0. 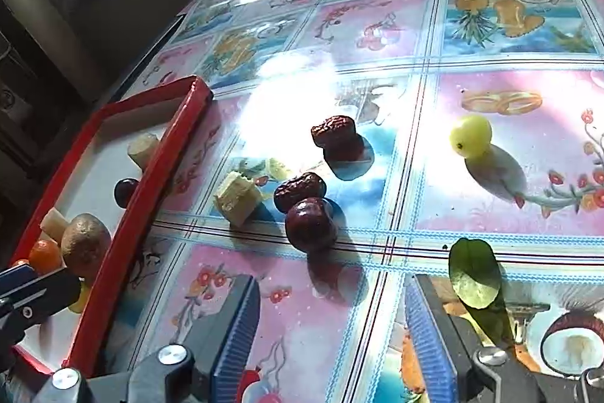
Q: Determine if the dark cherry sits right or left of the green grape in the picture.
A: left
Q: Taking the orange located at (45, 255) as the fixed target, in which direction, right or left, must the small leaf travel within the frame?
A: left
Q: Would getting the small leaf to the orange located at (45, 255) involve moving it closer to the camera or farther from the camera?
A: farther
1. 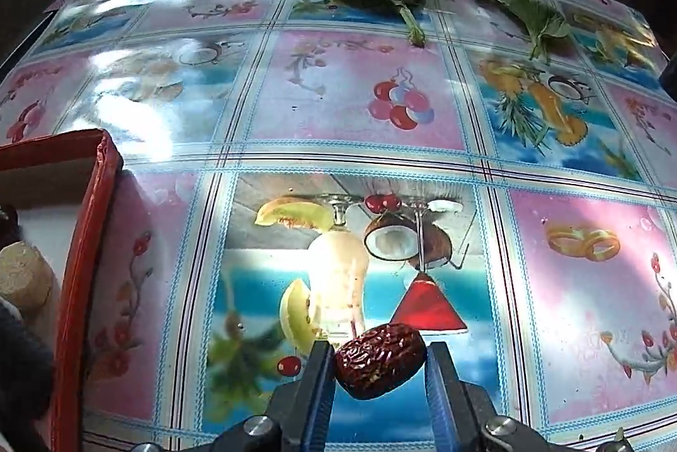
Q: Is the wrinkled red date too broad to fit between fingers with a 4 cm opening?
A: no
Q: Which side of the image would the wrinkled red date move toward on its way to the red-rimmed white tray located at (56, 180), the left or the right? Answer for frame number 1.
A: left
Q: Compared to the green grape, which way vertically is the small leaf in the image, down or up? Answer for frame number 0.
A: down
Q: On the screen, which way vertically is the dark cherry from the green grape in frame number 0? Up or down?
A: down
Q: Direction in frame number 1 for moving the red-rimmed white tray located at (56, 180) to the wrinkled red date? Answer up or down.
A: down
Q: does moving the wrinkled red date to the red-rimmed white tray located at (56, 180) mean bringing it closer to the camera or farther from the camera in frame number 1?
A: farther
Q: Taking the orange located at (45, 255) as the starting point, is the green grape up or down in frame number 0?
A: up
